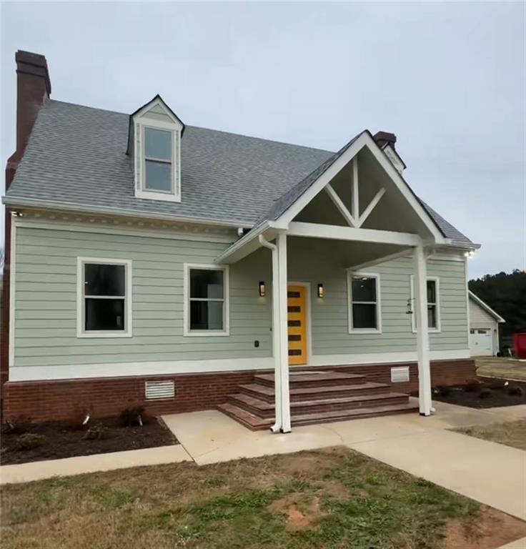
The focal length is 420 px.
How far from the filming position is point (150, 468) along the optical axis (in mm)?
5129

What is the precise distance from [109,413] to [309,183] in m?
5.71

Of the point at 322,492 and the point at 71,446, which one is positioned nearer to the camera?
the point at 322,492

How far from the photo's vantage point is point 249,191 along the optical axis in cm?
1069

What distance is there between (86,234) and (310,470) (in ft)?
20.0

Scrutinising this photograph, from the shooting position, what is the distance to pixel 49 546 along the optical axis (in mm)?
3242

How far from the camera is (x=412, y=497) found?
4.06 m

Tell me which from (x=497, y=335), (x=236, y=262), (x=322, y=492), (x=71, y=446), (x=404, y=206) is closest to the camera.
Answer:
(x=322, y=492)

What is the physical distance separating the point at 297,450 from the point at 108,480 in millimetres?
2446

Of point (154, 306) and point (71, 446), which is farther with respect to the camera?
point (154, 306)

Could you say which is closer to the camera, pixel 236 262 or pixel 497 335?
pixel 236 262

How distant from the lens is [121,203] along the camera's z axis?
8609mm

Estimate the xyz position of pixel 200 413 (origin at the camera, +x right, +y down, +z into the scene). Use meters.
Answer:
(-1.27, 2.81, 8.50)

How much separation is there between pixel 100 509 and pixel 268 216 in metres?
5.26

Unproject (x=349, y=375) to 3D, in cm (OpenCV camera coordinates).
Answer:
(185, 218, 905)

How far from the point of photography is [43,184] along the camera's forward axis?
323 inches

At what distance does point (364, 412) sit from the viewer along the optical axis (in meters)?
7.72

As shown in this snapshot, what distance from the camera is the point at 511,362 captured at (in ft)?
74.5

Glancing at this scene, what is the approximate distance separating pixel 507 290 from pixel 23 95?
40.0 metres

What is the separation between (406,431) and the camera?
21.9 feet

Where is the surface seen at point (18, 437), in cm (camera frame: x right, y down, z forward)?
(-371, 248, 639)

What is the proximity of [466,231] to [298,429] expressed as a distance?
58011 mm

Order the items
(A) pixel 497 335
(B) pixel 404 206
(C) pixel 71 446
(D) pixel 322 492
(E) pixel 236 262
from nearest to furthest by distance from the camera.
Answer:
(D) pixel 322 492 → (C) pixel 71 446 → (B) pixel 404 206 → (E) pixel 236 262 → (A) pixel 497 335
